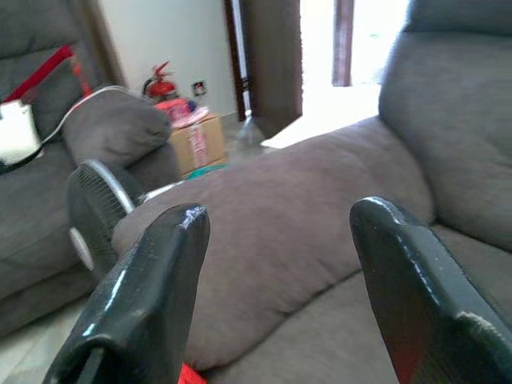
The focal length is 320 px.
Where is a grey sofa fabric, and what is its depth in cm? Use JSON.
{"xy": [280, 248], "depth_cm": 46.0}
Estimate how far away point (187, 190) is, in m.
0.525
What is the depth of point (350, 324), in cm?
43.1
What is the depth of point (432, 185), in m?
0.599
